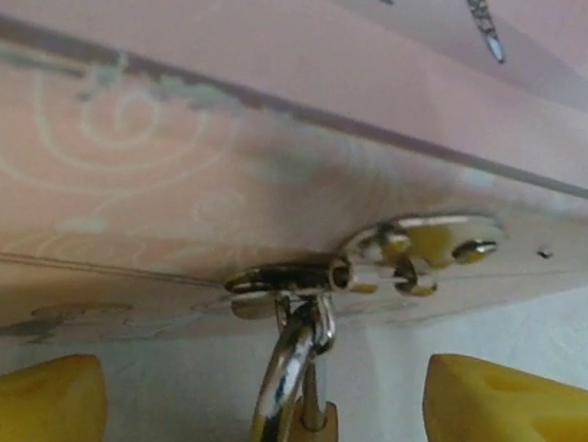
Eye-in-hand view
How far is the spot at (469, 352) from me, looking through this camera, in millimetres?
Close to 194 mm.

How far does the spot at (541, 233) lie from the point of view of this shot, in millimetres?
That's 69 mm.

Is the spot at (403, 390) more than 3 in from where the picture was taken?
Yes.

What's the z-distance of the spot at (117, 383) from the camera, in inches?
It's about 4.3 in away.

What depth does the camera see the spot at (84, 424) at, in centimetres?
8.5 cm from the camera.

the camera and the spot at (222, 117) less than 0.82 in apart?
No.

